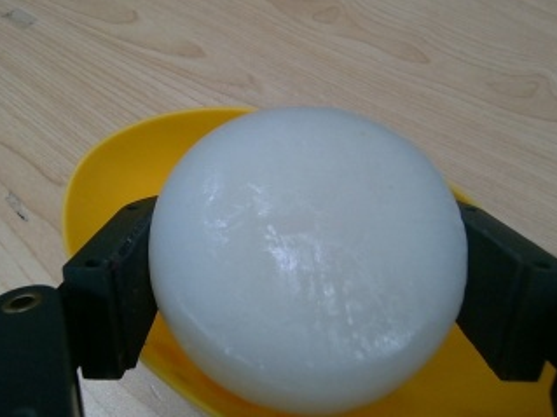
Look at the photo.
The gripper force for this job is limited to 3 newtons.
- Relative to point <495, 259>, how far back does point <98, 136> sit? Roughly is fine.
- 4 in
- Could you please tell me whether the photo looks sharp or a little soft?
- A little soft and grainy.
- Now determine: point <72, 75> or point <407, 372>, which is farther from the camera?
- Point <72, 75>
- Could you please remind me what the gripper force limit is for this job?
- The gripper force limit is 3 newtons.
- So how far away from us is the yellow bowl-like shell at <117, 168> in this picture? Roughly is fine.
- 4 in
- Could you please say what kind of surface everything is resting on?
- Everything is resting on a surface with a light wood grain.
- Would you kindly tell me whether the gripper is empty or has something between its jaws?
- The gripper has a rounded white object between its jaws.
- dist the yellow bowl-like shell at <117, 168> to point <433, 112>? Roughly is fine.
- 5 in
